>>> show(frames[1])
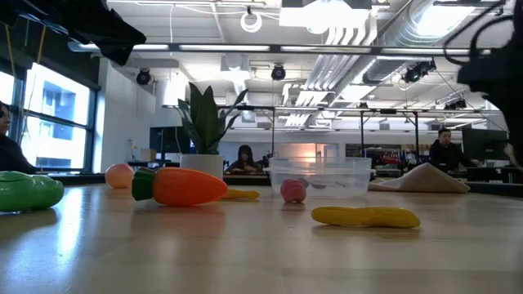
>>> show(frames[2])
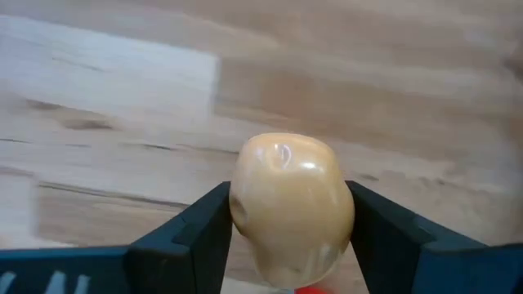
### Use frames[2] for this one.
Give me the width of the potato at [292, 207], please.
4.0 centimeters

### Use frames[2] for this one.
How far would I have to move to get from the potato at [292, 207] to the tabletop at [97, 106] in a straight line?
13.4 centimeters

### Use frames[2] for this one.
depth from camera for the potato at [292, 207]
8.4 centimeters

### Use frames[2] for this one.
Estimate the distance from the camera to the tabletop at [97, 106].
15.3 centimeters

